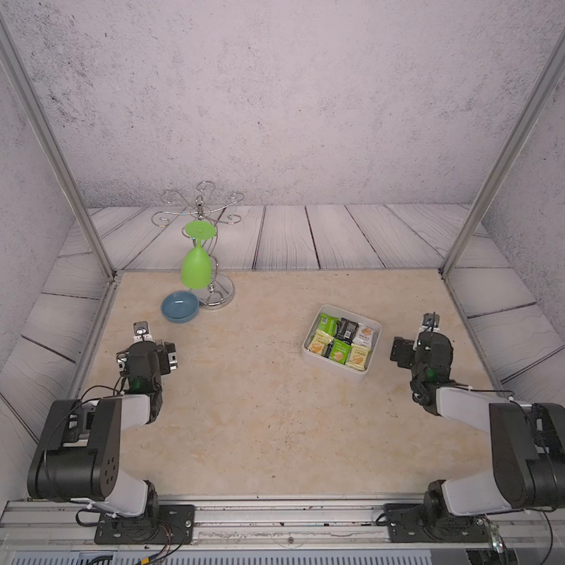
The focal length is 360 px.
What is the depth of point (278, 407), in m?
0.921
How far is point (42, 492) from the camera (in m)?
0.440
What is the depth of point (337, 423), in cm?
89.5
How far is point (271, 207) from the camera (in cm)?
108.7
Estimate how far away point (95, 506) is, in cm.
51.8
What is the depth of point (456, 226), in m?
1.140
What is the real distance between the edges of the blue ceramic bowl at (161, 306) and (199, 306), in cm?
12.4
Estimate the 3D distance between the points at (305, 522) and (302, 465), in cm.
11.2
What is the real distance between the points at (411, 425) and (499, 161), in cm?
74.0
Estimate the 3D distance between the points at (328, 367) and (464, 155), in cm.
68.2
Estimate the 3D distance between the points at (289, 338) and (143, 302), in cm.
48.6
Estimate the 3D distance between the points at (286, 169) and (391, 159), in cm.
28.8
